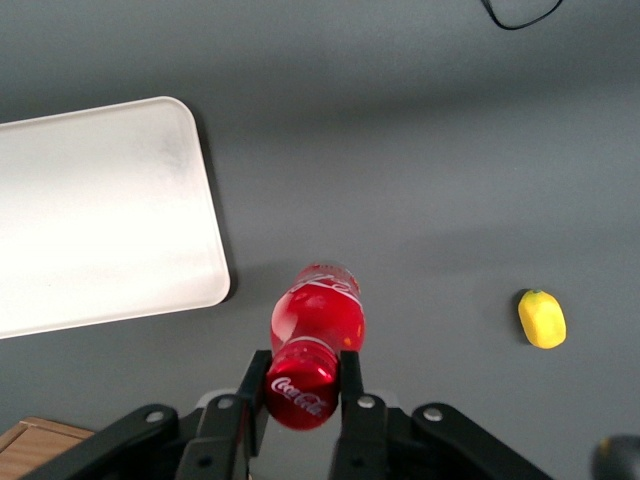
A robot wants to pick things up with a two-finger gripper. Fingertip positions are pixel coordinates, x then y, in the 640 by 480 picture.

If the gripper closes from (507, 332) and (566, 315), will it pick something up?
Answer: Yes

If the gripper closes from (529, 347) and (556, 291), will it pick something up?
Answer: Yes

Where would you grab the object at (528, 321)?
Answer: [[507, 326], [564, 307]]

